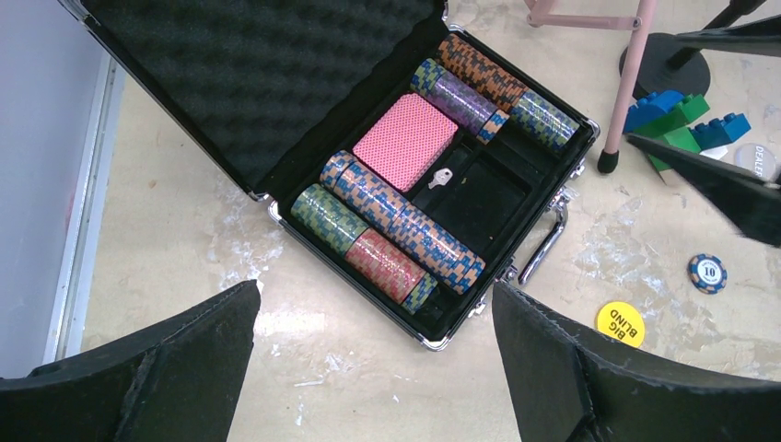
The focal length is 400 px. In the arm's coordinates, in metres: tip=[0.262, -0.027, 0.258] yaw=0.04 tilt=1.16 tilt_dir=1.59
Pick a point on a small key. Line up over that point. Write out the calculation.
Small key: pixel (443, 174)
Going straight down, the gripper lands at: (369, 328)
Error right in the image ~ 0.074 m
Error up in the image ~ 0.160 m
Image right, in the arm's axes = (cos(yaw), sin(yaw)) = (cos(0.04), sin(0.04)) = (0.999, 0.040)
Image up, in the arm's axes = (-sin(yaw), cos(yaw)) = (-0.040, 0.999)
Move = error right * image right + error up * image up = 0.074 * (0.999, 0.040) + 0.160 * (-0.040, 0.999) = (0.068, 0.163) m
Target = tip + move = (0.262, -0.027) + (0.068, 0.163) = (0.330, 0.136) m
Length of the move = sqrt(0.068**2 + 0.163**2) = 0.177 m
Lined up before moving (within 0.02 m)? 0.177 >= 0.02, so no
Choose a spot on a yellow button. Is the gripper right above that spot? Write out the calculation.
Yellow button: pixel (619, 319)
Going straight down, the gripper lands at: (369, 328)
Error right in the image ~ 0.254 m
Error up in the image ~ 0.011 m
Image right, in the arm's axes = (cos(yaw), sin(yaw)) = (cos(0.04), sin(0.04)) = (0.999, 0.040)
Image up, in the arm's axes = (-sin(yaw), cos(yaw)) = (-0.040, 0.999)
Move = error right * image right + error up * image up = 0.254 * (0.999, 0.040) + 0.011 * (-0.040, 0.999) = (0.253, 0.021) m
Target = tip + move = (0.262, -0.027) + (0.253, 0.021) = (0.515, -0.006) m
Length of the move = sqrt(0.253**2 + 0.021**2) = 0.254 m
Lined up (within 0.02 m)? 0.254 >= 0.02, so no
